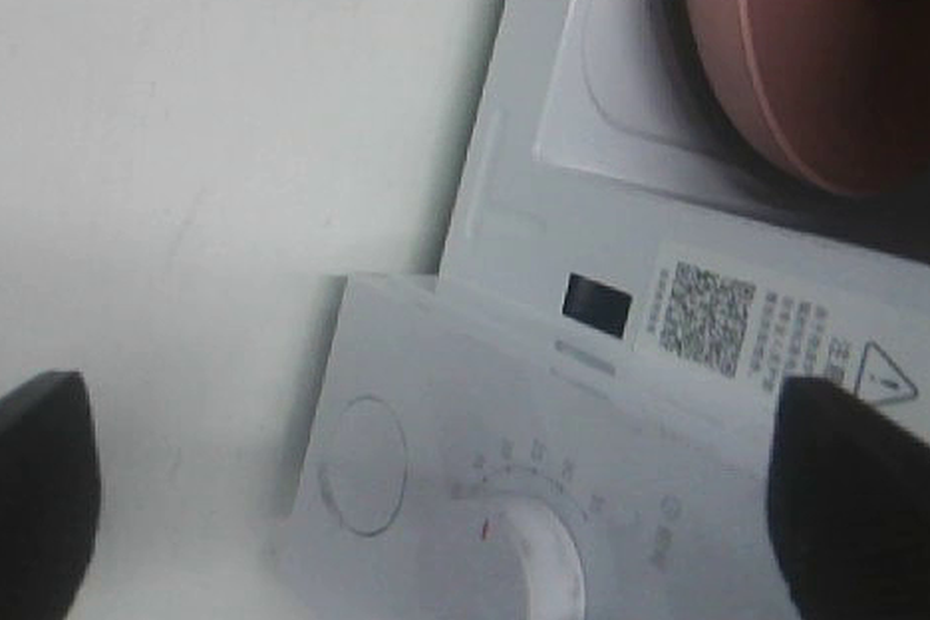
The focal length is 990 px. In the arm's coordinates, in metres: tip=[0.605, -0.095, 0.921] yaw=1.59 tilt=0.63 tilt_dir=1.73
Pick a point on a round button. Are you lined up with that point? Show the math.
Round button: pixel (366, 462)
Where the gripper would land if lowered straight down: (33, 158)
Offset right in the image ~ 0.070 m
Offset up in the image ~ -0.089 m
Image right, in the arm's axes = (cos(yaw), sin(yaw)) = (cos(1.59), sin(1.59)) = (-0.019, 1.000)
Image up, in the arm's axes = (-sin(yaw), cos(yaw)) = (-1.000, -0.019)
Move = offset right * image right + offset up * image up = 0.070 * (-0.019, 1.000) + (-0.089) * (-1.000, -0.019) = (0.088, 0.072) m
Goal = tip + move = (0.605, -0.095) + (0.088, 0.072) = (0.693, -0.023) m
Length of the move = sqrt(0.088**2 + 0.072**2) = 0.114 m
Lined up (within 0.02 m)? 0.114 >= 0.02, so no
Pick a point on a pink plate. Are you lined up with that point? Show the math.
Pink plate: pixel (847, 84)
Where the gripper would land if lowered straight down: (33, 158)
Offset right in the image ~ 0.254 m
Offset up in the image ~ 0.004 m
Image right, in the arm's axes = (cos(yaw), sin(yaw)) = (cos(1.59), sin(1.59)) = (-0.019, 1.000)
Image up, in the arm's axes = (-sin(yaw), cos(yaw)) = (-1.000, -0.019)
Move = offset right * image right + offset up * image up = 0.254 * (-0.019, 1.000) + 0.004 * (-1.000, -0.019) = (-0.009, 0.254) m
Goal = tip + move = (0.605, -0.095) + (-0.009, 0.254) = (0.596, 0.159) m
Length of the move = sqrt((-0.009)**2 + 0.254**2) = 0.254 m
Lined up (within 0.02 m)? 0.254 >= 0.02, so no
